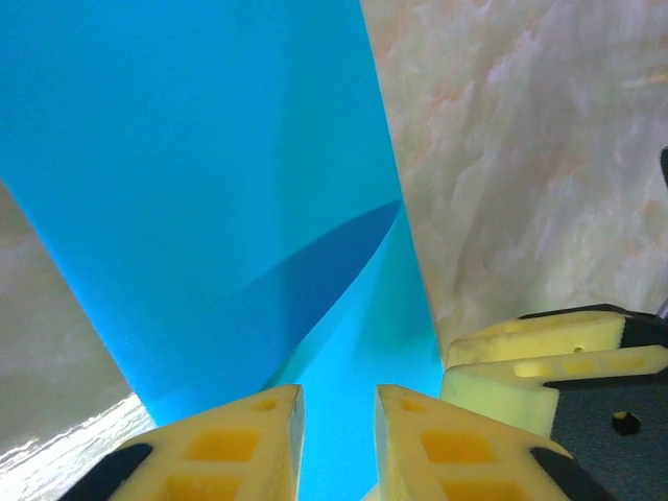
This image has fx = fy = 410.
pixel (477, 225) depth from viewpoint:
172 mm
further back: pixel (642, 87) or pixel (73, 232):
pixel (642, 87)
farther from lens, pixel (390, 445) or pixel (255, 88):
pixel (255, 88)
